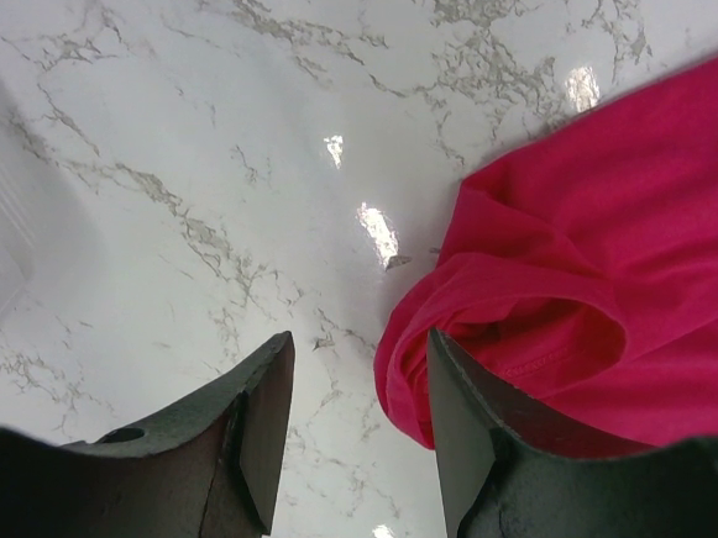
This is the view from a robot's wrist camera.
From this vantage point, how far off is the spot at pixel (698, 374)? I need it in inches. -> 9.6 inches
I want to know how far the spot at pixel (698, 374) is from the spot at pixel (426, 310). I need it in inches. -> 6.4 inches
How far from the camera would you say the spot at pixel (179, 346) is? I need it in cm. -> 27.5 centimeters
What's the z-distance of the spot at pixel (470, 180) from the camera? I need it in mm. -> 219 millimeters
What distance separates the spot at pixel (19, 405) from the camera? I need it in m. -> 0.304 meters
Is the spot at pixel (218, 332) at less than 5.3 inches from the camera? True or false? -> false
